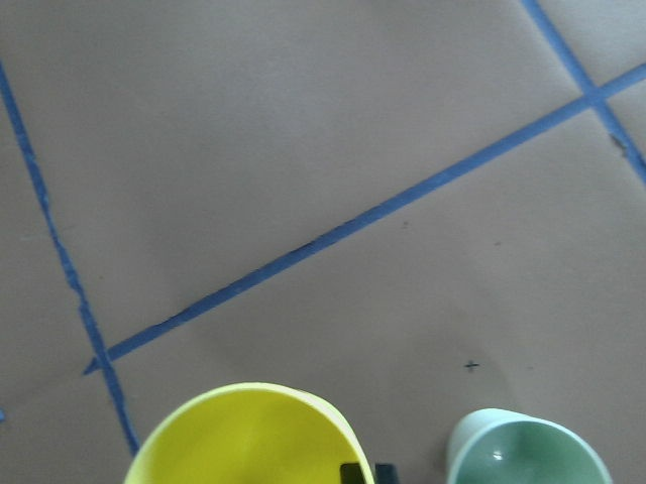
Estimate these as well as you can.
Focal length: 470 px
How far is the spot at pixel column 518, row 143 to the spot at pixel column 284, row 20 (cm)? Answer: 20.4 centimeters
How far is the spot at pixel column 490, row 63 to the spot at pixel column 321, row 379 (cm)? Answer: 26.0 centimeters
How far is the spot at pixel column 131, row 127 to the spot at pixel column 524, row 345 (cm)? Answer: 33.4 centimeters
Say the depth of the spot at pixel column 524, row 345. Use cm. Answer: 31.1 centimeters
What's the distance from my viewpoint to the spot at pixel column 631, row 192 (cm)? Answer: 31.7 centimeters
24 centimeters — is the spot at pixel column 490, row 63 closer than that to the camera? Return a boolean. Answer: false
